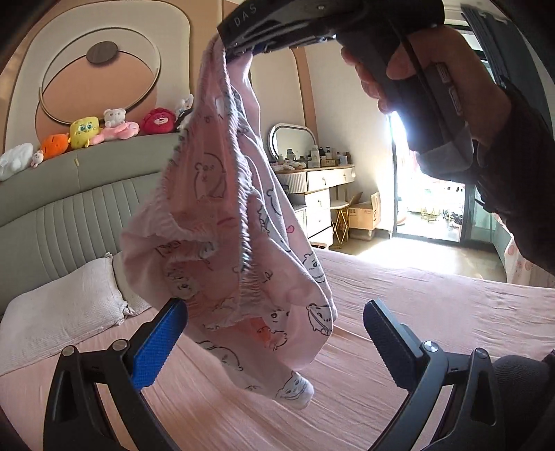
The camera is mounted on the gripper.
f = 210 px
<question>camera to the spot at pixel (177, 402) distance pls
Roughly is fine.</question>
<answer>26 centimetres.</answer>
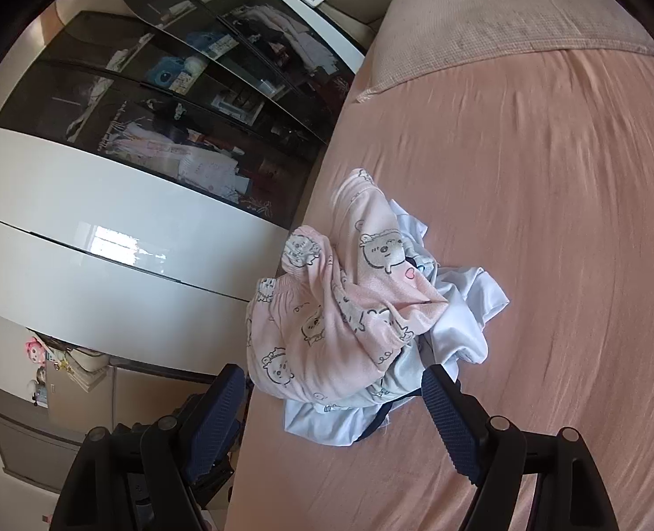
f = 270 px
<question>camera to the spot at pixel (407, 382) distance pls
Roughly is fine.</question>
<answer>20 centimetres.</answer>
